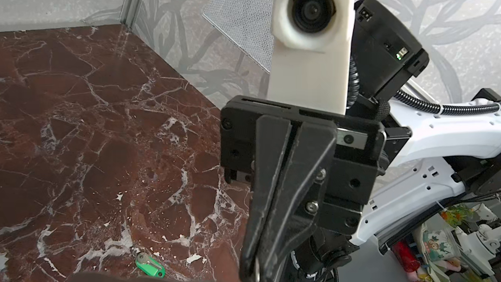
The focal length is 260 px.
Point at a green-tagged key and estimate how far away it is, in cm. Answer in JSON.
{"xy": [146, 262], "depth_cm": 39.0}
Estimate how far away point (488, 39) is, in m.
0.559
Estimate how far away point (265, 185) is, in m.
0.119
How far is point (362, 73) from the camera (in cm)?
20.6
